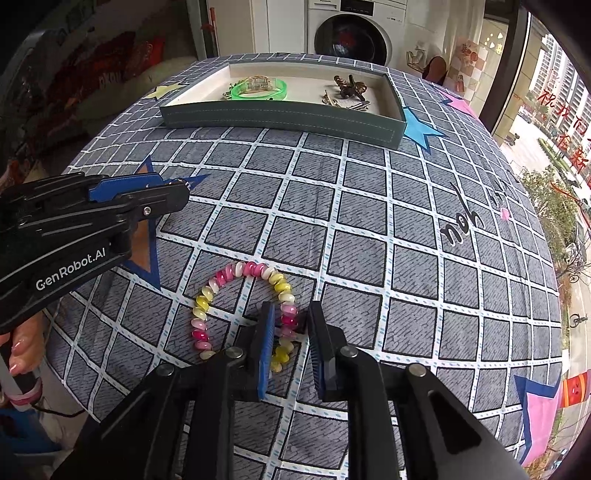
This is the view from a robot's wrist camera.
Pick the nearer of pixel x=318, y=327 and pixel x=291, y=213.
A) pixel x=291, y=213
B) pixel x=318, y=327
B
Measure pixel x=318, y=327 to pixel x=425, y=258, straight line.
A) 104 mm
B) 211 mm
A
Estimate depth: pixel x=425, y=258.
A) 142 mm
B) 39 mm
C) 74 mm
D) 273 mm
A
